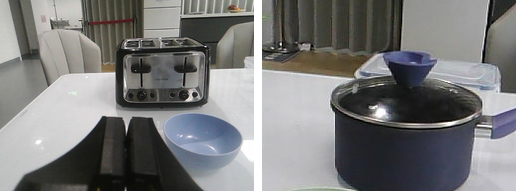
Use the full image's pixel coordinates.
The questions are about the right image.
Is the point at (318, 100) located more distant from the camera compared to the point at (432, 134)?
yes
Using depth, how far is the point at (276, 101) from the point at (380, 145)? Roughly is fine.
approximately 352 mm
Could you estimate how far the point at (276, 101) is from the camera? Roughly is fine.
approximately 797 mm
How much further away from here is the point at (283, 104) than the point at (293, 183)? Roughly is fine.
approximately 239 mm
Measure the straight-line distance from the point at (446, 168) to the point at (432, 134). Roughly is fine.
approximately 50 mm
Has the point at (380, 145) got more than 200 mm of space between it and the camera?
yes
